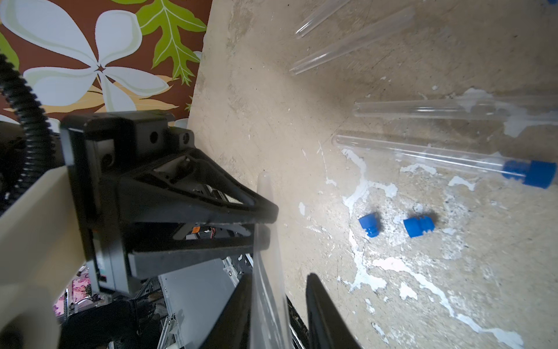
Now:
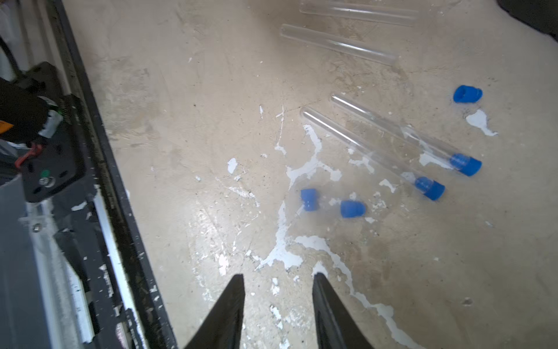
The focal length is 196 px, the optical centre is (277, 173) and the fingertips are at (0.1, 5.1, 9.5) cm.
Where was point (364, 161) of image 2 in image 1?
[418, 164]
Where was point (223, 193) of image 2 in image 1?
[304, 232]
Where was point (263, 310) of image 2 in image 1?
[366, 326]
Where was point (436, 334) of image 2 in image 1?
out of view
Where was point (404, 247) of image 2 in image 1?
[514, 259]
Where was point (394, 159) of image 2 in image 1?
[461, 145]
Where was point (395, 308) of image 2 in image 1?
[523, 335]
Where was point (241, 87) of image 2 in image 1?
[284, 140]
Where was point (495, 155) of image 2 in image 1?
out of view
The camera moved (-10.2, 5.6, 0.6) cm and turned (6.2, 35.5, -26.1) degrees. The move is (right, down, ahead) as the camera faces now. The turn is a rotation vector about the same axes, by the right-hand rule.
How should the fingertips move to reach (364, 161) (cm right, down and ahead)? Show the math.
Match in image 1: (418, 164)
Lens distortion: small
Without the rotation = (418, 164) rotated by (-6.2, -35.5, 26.1) degrees = (269, 212)
Parallax in x = 269 − 364 = -95 px
Pixels from centre = 269 − 277 = -8 px
Depth = (focal length × move right − pixels from centre × move ahead) ÷ parallax = (196 × (-10.2) − (-8) × 0.6) ÷ (-95) = (-1999.2 − (-4.8)) ÷ (-95) = -1994.4 ÷ (-95) = 21.0 cm
Right of the camera = (x − centre x) × depth ÷ focal length = (364 − 277) × 21.0 ÷ 196 = 9.3 cm
Down from the camera = (y − centre y) × depth ÷ focal length = (161 − 173) × 21.0 ÷ 196 = -1.3 cm
Offset = (right, down, depth) − fingertips = (9.3, -1.3, 21.0) − (0.1, 5.1, 9.5) = (9.2, -6.4, 11.5) cm
Between the fingers? no
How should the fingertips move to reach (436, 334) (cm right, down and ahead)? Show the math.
Match in image 1: out of view, so can't triangulate
Depth ≈ 16.9 cm
Right of the camera ≈ 13.8 cm
Down from the camera ≈ 13.0 cm
Offset = (right, down, depth) − fingertips = (13.8, 13.0, 16.9) − (0.1, 5.1, 9.5) = (13.7, 7.9, 7.4) cm
Between the fingers? no
